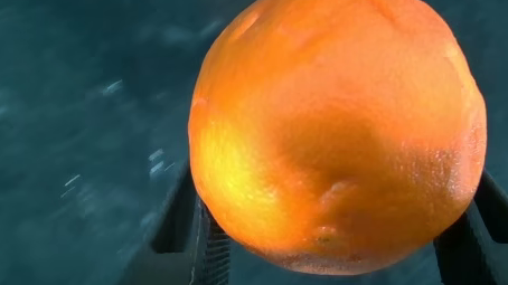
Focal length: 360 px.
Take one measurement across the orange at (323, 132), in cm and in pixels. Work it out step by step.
Physical size: about 5.7 cm
Endpoints: (207, 206), (459, 47)
Size in pixels = sqrt((459 - 207)^2 + (206 - 47)^2) = 298 px
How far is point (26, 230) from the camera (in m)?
0.133
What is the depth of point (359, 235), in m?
0.064
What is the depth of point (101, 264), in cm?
15.0
